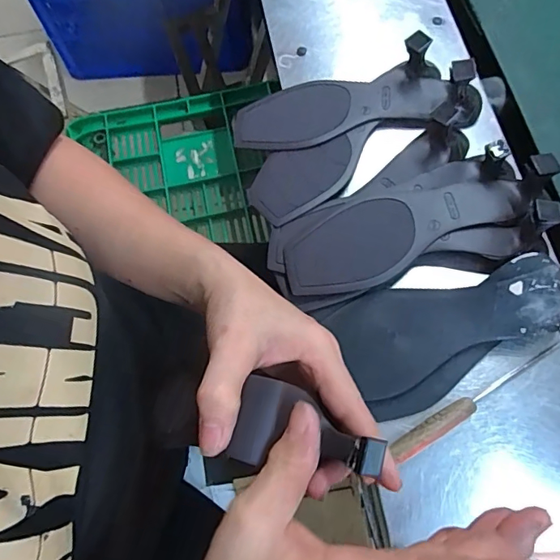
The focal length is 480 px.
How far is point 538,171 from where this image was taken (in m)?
0.374

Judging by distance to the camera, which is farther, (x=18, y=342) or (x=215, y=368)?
(x=215, y=368)

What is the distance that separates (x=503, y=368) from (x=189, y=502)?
0.337 m

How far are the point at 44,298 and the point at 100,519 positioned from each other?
5.94 inches

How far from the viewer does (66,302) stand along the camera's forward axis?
0.804 feet

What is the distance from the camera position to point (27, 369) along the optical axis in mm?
227

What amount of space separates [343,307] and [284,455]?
0.183 meters

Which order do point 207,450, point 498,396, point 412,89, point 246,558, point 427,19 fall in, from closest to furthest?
point 246,558, point 207,450, point 498,396, point 412,89, point 427,19

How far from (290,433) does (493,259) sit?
0.250 m

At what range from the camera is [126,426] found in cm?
32.9

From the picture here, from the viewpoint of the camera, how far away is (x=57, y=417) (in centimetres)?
24.0

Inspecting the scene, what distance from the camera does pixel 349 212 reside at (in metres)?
0.424

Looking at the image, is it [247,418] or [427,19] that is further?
[427,19]

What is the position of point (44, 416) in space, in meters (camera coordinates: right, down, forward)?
(-0.113, 0.066, 0.234)

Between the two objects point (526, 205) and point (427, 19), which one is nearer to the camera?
point (526, 205)

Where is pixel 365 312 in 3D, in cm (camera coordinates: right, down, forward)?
(7.0, 2.7, 39.2)

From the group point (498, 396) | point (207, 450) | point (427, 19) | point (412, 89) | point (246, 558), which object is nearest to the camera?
point (246, 558)

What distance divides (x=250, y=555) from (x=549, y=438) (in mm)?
257

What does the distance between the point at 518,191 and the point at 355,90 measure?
7.30 inches

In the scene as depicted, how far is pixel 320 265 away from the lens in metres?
0.409

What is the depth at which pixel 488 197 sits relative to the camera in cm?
40.9

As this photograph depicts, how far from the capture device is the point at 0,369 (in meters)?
0.218

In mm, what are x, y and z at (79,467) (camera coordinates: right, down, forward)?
(-103, 97, 252)
